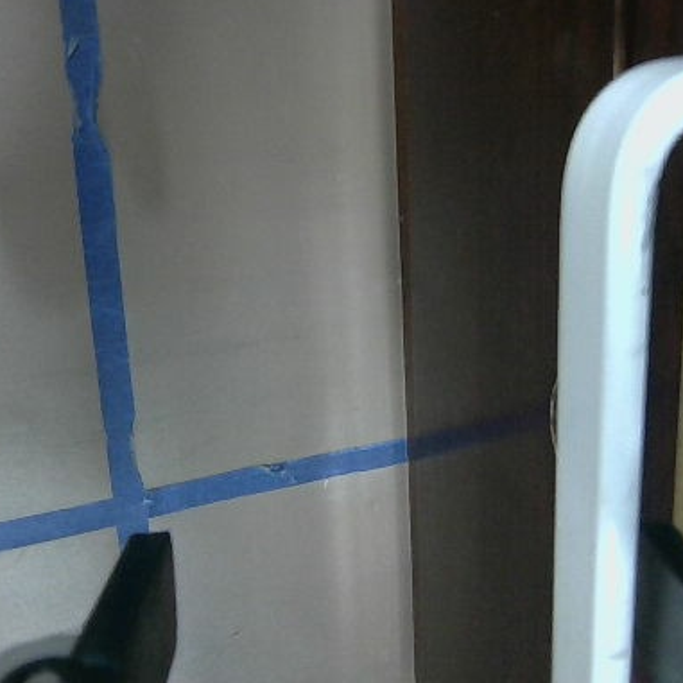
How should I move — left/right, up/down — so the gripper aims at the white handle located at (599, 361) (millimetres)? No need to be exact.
right by 27 millimeters; up by 46 millimeters
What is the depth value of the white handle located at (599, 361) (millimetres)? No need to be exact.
122 millimeters
